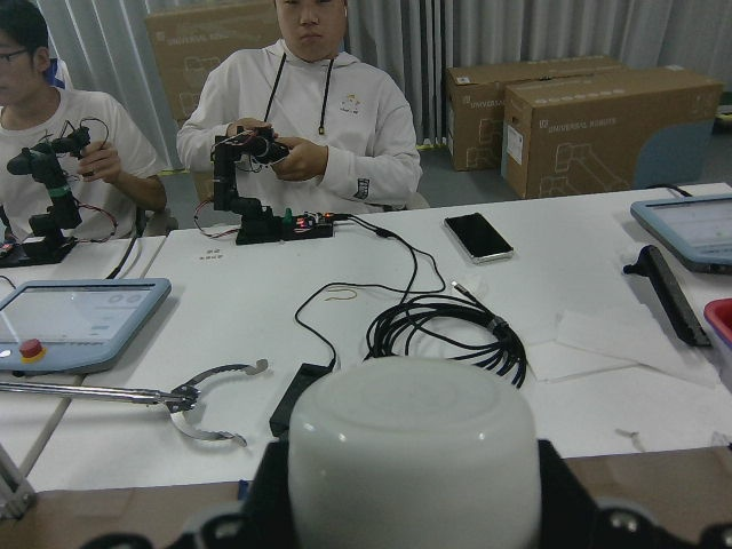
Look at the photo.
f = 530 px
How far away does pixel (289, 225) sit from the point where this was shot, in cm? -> About 108.7 centimeters from the camera.
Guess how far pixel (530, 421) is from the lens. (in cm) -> Maybe 12.2 centimeters.
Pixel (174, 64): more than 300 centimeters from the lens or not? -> Nope
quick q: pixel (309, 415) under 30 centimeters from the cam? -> Yep
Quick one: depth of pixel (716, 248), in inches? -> Roughly 34.0 inches from the viewpoint.
